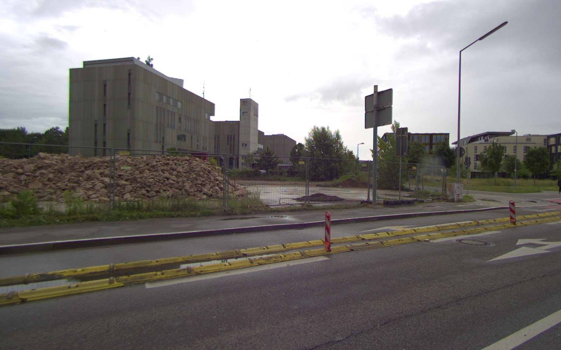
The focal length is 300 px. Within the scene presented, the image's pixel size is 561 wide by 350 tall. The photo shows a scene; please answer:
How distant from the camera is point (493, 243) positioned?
255 inches

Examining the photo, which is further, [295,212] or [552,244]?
[295,212]

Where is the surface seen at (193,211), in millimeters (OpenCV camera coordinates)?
(-2783, 1133, 9652)

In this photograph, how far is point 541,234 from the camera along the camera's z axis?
7.47 meters

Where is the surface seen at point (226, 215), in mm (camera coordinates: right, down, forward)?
(-1769, 1279, 9936)

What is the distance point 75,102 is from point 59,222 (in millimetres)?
76677

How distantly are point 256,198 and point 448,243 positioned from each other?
716 cm

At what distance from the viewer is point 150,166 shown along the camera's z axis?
53.4 feet

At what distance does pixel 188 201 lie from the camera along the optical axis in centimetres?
1011

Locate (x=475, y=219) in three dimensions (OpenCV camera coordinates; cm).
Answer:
(620, 136, 944)

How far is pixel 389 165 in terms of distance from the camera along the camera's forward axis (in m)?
28.8

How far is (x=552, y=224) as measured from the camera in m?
8.81

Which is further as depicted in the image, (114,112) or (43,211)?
(114,112)

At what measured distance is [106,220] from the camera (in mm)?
8244

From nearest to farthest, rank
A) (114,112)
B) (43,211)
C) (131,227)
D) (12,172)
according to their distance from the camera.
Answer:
(131,227), (43,211), (12,172), (114,112)

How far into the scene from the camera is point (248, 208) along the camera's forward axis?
35.2ft

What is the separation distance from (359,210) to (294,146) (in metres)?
46.4

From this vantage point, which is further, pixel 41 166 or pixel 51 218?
pixel 41 166

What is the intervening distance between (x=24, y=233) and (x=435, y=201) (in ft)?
51.0

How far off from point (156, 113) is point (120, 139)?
35.8 feet

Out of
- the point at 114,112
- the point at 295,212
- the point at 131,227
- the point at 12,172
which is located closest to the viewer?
the point at 131,227

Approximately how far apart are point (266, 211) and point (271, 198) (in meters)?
4.38

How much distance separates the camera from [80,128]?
228 ft
